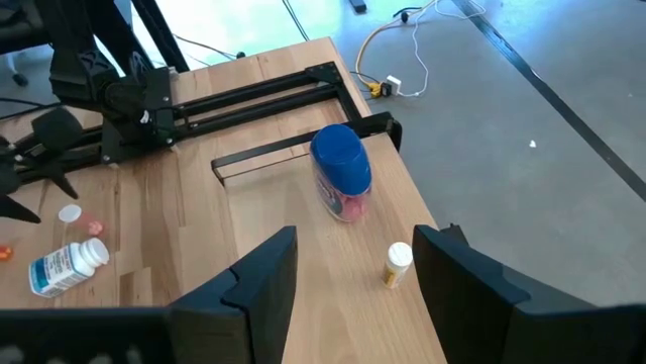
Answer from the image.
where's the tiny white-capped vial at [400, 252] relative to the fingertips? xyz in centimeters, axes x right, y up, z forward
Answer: 4.1, -3.3, 12.7
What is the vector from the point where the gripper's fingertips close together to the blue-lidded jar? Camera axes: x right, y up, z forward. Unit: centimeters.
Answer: -0.4, 4.3, 15.5
